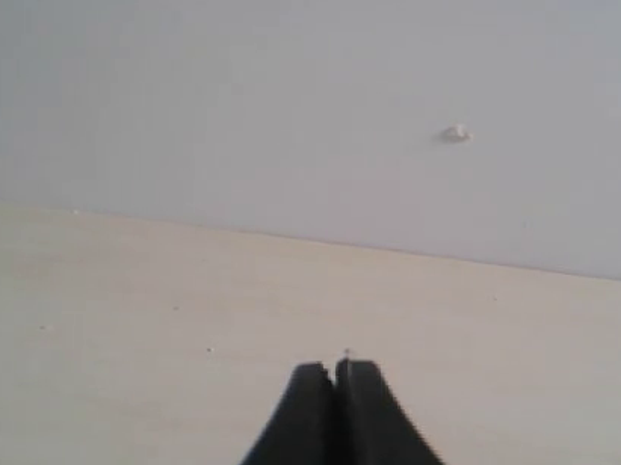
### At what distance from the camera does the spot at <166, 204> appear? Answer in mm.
675 millimetres

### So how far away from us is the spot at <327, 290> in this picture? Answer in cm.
61.3 centimetres

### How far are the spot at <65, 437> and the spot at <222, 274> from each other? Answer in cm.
21.9 centimetres

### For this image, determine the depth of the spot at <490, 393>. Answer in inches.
20.3 inches

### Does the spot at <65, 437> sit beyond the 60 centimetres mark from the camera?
No

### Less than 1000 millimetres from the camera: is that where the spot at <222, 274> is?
Yes

